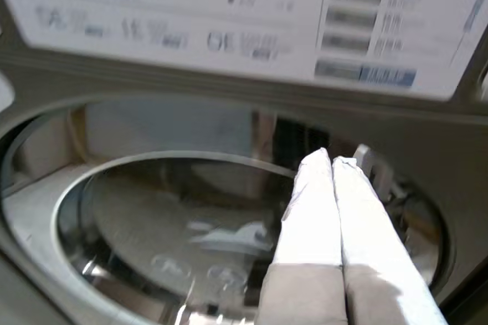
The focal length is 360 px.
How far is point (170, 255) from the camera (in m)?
0.49
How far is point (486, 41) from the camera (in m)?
0.23
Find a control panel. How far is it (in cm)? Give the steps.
Location: (220, 29)
Opposite edges: (24, 40), (477, 40)
Span in the image = 477 − 24 = 453 px
Actual span ≈ 30.0 cm
Depth = focal length × actual span ÷ span in the image = 360 × 30.0 ÷ 453 = 23.8 cm
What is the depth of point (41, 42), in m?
0.25
